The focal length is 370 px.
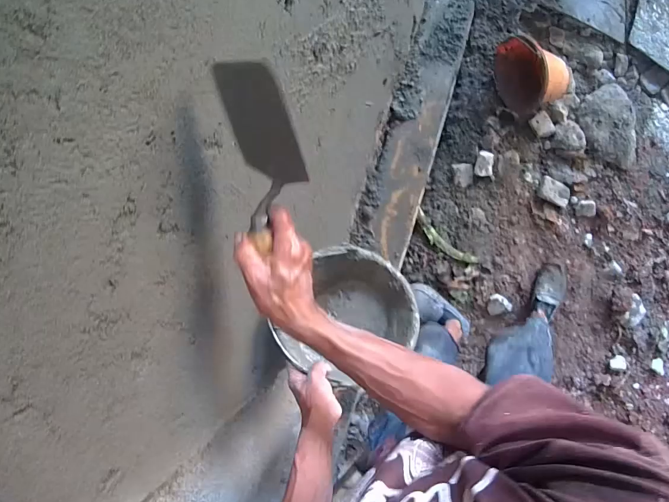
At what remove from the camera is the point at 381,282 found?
693 mm

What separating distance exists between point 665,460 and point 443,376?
24.9 centimetres

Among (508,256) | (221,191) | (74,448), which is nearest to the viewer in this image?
(74,448)

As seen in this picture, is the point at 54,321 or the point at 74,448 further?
the point at 74,448

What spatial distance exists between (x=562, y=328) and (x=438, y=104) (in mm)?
925

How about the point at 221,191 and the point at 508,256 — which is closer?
the point at 221,191

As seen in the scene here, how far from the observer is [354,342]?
36.7 cm

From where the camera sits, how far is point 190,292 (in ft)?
1.418

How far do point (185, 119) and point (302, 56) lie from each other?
0.237 m

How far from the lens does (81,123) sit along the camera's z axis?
0.222m

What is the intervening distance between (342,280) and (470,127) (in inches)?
30.96

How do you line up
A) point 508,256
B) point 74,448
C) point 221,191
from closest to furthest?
1. point 74,448
2. point 221,191
3. point 508,256

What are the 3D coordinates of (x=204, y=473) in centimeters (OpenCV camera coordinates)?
(-29.2, 47.3, 65.4)

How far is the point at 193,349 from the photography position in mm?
466

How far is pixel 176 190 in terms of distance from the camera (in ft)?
1.174

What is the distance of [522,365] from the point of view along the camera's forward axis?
616mm

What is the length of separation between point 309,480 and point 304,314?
0.247 metres

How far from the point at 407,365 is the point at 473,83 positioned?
1.125m

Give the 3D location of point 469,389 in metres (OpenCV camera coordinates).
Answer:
(0.139, 0.142, 0.342)

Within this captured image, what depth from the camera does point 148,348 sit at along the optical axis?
37.7cm

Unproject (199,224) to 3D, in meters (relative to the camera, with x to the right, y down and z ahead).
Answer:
(-0.159, -0.033, 0.411)

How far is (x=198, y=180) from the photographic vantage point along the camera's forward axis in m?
0.386
